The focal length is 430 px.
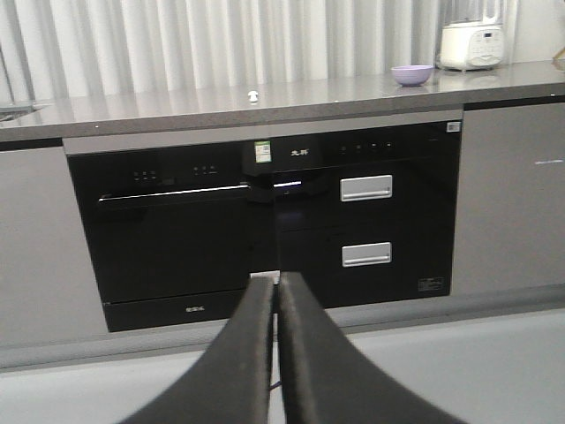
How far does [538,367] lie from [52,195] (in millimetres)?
1552

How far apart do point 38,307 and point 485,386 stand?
1396 mm

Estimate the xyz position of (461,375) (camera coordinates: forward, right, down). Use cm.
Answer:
(133.9, 57.6, 55.4)

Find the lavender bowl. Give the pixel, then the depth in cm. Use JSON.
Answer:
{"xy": [412, 74], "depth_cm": 139.0}

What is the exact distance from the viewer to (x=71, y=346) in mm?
1488

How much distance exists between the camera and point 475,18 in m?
1.719

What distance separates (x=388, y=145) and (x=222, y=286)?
70.4cm

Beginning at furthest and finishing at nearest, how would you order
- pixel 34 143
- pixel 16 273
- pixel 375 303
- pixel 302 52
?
pixel 302 52
pixel 375 303
pixel 16 273
pixel 34 143

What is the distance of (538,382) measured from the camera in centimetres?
129.4

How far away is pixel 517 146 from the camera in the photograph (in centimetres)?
137.1

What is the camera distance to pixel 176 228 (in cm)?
135.6

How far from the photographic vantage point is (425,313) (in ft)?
5.184

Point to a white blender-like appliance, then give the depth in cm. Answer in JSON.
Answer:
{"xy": [472, 36], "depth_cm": 164.6}

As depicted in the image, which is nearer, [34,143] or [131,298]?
[34,143]

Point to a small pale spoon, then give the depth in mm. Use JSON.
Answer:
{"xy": [253, 94], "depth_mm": 1469}

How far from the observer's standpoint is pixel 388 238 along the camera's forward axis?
144.9 centimetres

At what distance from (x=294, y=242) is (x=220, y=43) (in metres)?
0.922

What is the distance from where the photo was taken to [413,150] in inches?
53.09

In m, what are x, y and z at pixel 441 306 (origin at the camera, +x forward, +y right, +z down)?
(1.574, 0.609, 0.403)

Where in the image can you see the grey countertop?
[177,106]

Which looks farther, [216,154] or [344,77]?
[344,77]
